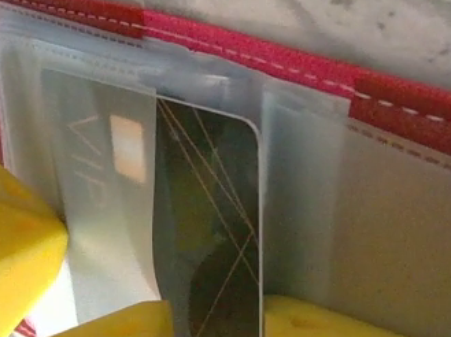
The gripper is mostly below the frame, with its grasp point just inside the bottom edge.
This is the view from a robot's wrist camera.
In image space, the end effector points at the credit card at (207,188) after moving up.
